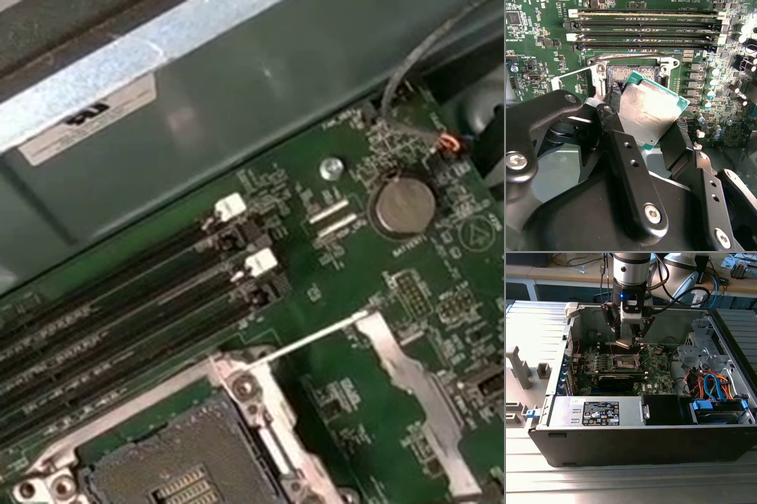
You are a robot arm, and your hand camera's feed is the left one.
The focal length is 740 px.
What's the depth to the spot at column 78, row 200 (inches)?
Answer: 7.7
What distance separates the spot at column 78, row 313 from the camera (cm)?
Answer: 24.9
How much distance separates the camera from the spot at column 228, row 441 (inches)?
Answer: 9.7
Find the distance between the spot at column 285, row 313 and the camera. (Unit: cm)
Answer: 25.8
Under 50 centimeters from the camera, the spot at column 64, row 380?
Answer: Yep.
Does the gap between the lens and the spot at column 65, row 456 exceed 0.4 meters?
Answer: Nope.
